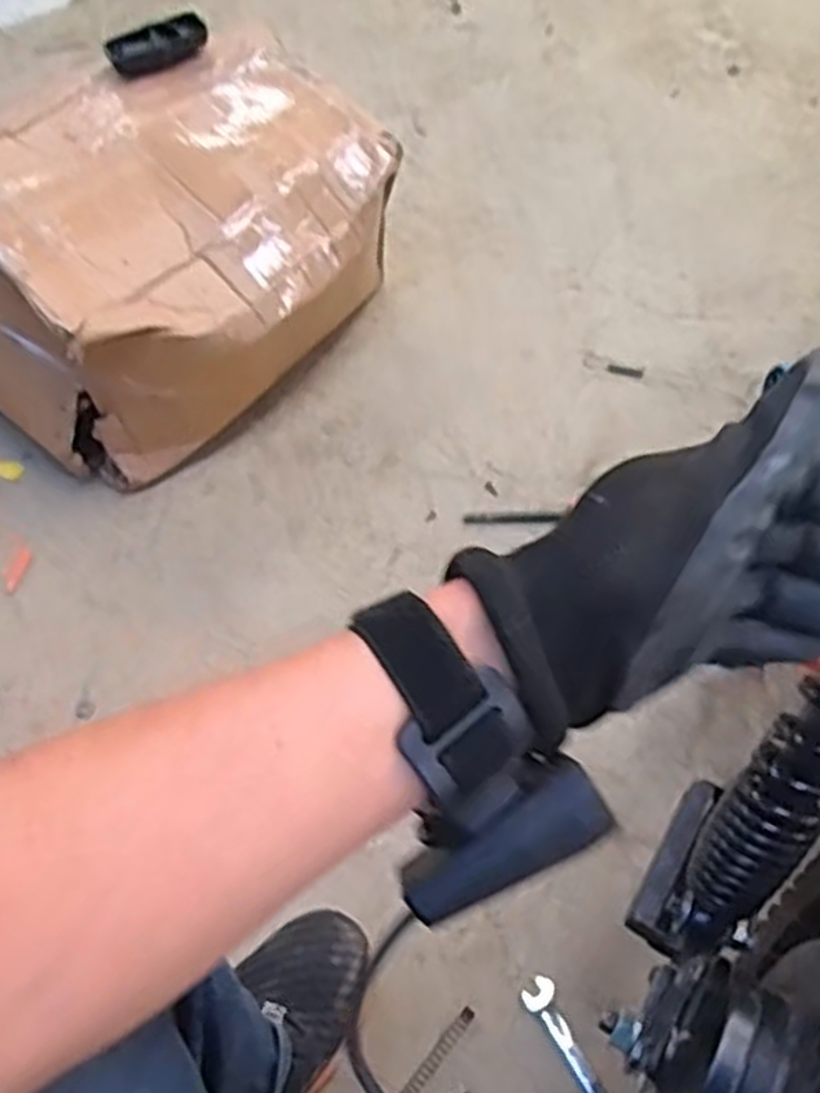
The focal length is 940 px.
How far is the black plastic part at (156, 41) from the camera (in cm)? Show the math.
Opposite edges: (109, 63), (208, 29)
True size ≈ 11.4 cm
Apparent size = √((208 - 109)² + (63 - 29)²) = 105 px
Distance from the camera = focal length × true size / apparent size = 940 × 11.4 / 105 = 102.1 cm
